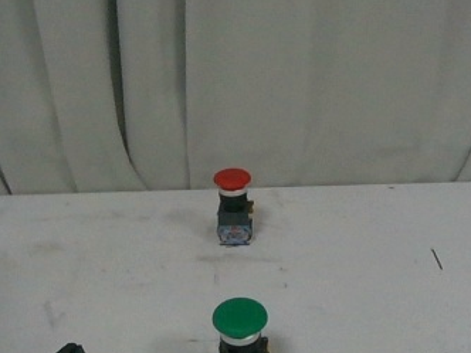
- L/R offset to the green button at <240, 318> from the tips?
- Probably 1.5 cm left.
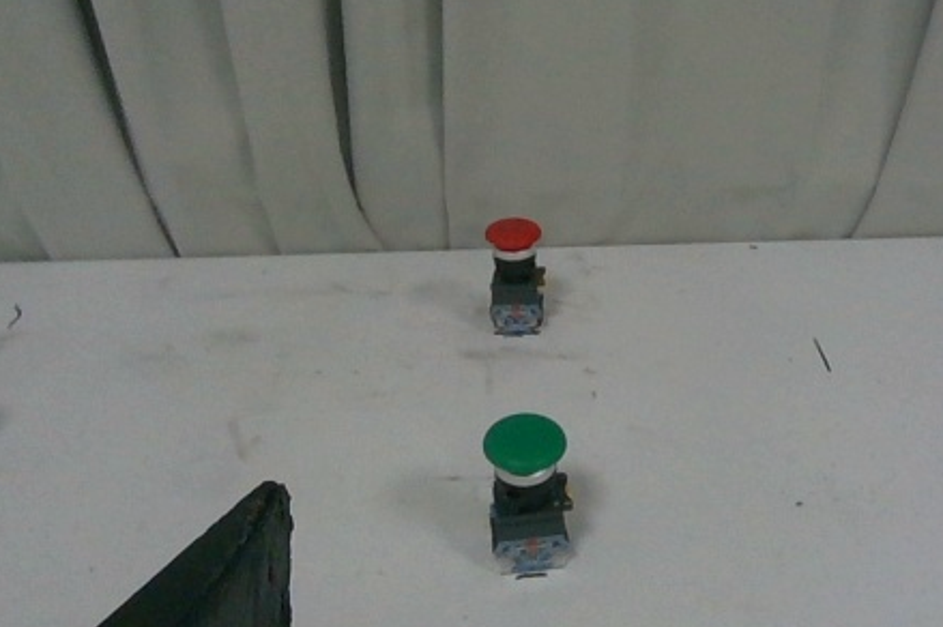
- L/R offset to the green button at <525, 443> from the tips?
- Probably 1.5 cm left.
